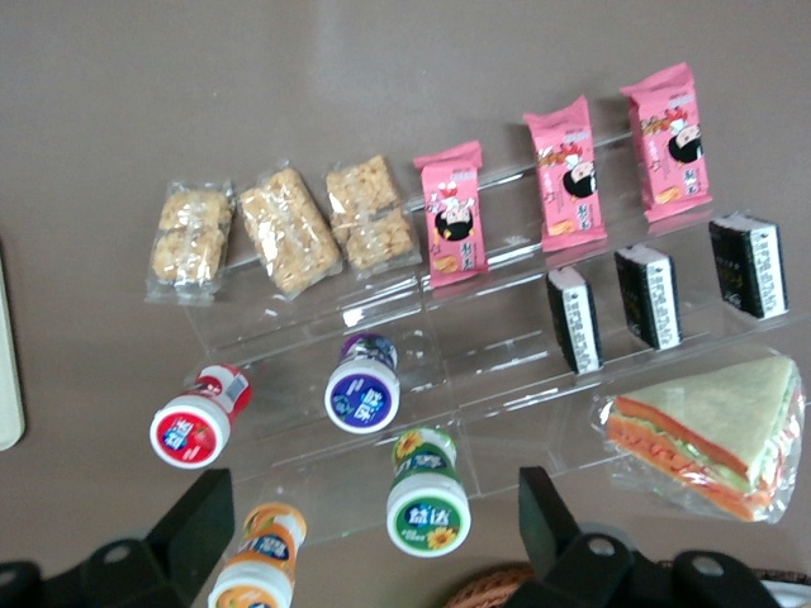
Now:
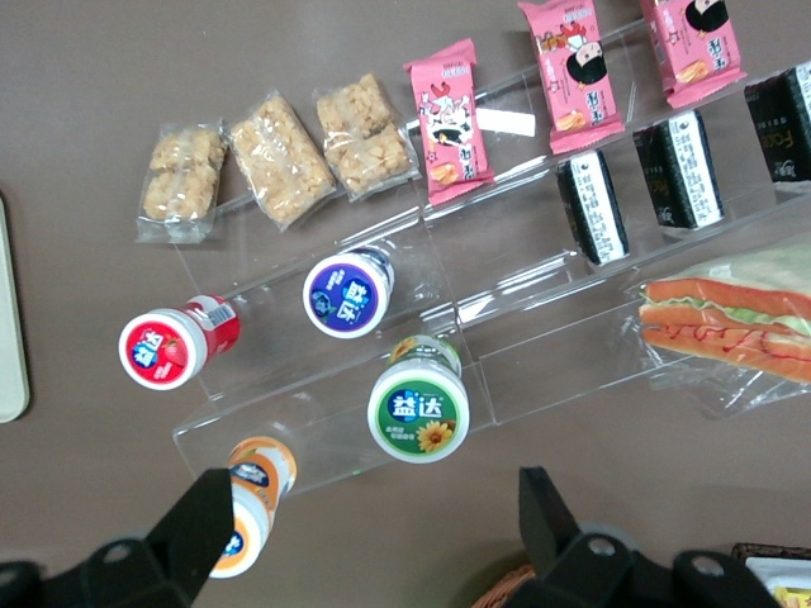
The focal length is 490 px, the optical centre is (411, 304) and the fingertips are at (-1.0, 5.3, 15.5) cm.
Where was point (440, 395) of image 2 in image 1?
[448, 508]
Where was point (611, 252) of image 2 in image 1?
[588, 365]
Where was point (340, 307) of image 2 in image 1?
[357, 408]
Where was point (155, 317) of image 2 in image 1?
[185, 408]
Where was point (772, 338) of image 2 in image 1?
[709, 474]
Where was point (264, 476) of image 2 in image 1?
[284, 548]
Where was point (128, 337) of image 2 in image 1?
[160, 424]
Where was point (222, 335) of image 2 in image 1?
[238, 407]
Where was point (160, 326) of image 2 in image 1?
[190, 415]
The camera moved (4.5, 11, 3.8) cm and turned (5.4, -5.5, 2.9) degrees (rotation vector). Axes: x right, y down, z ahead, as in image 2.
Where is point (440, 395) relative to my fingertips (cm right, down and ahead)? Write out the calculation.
Match in image 1: (448, 508)
Lens distortion: small
Corrected for the turn = (448, 508) rotated by (-5.4, 5.5, -2.9) degrees = (511, 564)
Disparity in y = 564 - 395 = 169 px
Pixels from centre = 564 - 304 = 260 px
Depth = (focal length × move down - pixels from centre × move ahead) / disparity = (490 × 11 - 260 × 3.8) / 169 = (5390 - 988) / 169 = 4402 / 169 = 26.0 cm
Right of the camera = (x - centre x) × depth / focal length = (440 - 411) × 26.0 / 490 = 1.5 cm
Down from the camera = (y - centre y) × depth / focal length = (395 - 304) × 26.0 / 490 = 4.8 cm
Offset = (right, down, depth) - fingertips = (1.5, 4.8, 26.0) - (-1.0, 5.3, 15.5) = (2.5, -0.5, 10.5) cm
Between the fingers? no
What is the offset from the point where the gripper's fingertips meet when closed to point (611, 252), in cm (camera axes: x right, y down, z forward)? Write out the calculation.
Match in image 1: (588, 365)
Lens distortion: small
Corrected for the turn = (588, 365) rotated by (-5.4, 5.5, -2.9) degrees = (651, 405)
Disparity in y = 405 - 252 = 153 px
Pixels from centre = 405 - 304 = 101 px
Depth = (focal length × move down - pixels from centre × move ahead) / disparity = (490 × 11 - 101 × 3.8) / 153 = (5390 - 383.8) / 153 = 5006.2 / 153 = 32.7 cm
Right of the camera = (x - centre x) × depth / focal length = (611 - 411) × 32.7 / 490 = 13.3 cm
Down from the camera = (y - centre y) × depth / focal length = (252 - 304) × 32.7 / 490 = -3.5 cm
Offset = (right, down, depth) - fingertips = (13.3, -3.5, 32.7) - (-1.0, 5.3, 15.5) = (14.3, -8.8, 17.2) cm
Between the fingers? no
